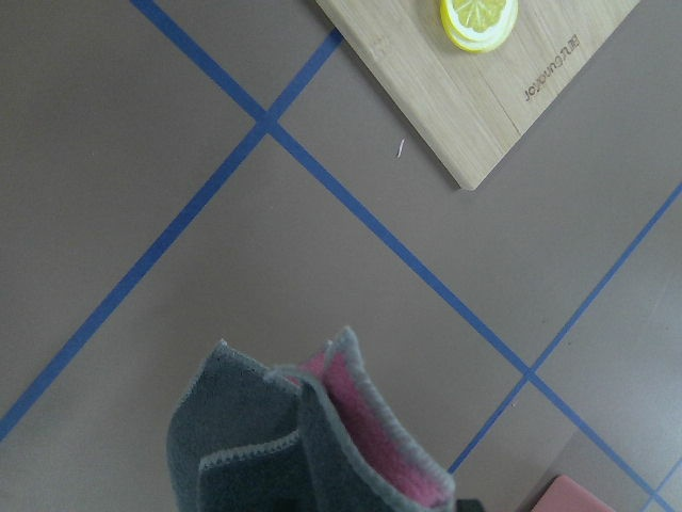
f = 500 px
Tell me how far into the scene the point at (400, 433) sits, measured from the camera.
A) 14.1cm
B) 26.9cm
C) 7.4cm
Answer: A
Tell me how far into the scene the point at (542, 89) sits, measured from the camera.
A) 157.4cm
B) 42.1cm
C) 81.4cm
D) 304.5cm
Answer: B
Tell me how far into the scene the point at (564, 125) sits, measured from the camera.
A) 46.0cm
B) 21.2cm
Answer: A
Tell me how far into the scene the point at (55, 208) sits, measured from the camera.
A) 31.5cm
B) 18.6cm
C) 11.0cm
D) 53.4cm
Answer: A
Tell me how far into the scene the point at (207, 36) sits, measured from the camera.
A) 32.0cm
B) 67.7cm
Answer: A
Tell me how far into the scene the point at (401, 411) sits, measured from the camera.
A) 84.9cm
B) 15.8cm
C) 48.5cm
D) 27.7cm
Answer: C
